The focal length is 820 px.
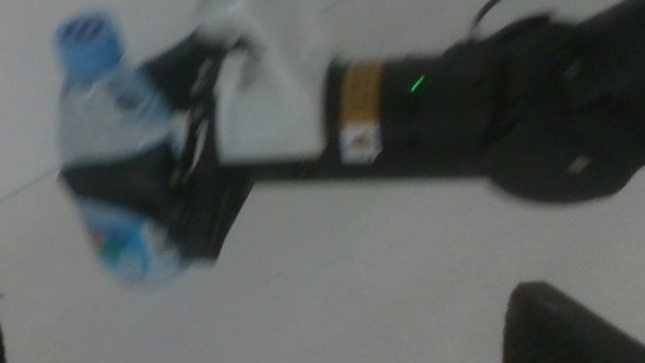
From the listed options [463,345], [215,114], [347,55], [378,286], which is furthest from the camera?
[347,55]

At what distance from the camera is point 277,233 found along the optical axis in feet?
1.890

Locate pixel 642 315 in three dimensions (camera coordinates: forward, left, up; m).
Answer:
(0.507, -0.186, -0.078)

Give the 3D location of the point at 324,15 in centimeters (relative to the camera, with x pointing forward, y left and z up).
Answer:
(75.6, -0.2, 15.4)

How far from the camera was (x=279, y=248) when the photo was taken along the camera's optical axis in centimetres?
56.7

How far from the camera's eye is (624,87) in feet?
0.987

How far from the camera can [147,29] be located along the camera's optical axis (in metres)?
0.628

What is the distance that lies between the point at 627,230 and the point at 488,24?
243 mm

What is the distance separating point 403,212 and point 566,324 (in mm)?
475

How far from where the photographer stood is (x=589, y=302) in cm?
51.6

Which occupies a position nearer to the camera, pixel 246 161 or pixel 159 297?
pixel 246 161

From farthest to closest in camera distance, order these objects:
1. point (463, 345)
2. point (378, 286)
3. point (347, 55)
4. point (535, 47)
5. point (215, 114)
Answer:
point (347, 55)
point (378, 286)
point (463, 345)
point (215, 114)
point (535, 47)

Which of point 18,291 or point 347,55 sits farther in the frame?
point 347,55

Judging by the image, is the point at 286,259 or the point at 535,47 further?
the point at 286,259

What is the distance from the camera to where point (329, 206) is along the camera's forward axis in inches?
23.21

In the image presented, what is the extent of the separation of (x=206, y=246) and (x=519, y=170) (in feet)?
0.489

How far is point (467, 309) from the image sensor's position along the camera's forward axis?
0.520 meters

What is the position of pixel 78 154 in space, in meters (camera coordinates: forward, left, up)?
(0.382, 0.117, 0.013)

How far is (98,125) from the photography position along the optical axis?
37.2 cm

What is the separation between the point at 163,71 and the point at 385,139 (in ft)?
0.365

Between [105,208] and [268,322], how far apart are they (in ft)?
0.543

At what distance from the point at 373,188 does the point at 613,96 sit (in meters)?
0.304

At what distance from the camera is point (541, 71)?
12.60 inches
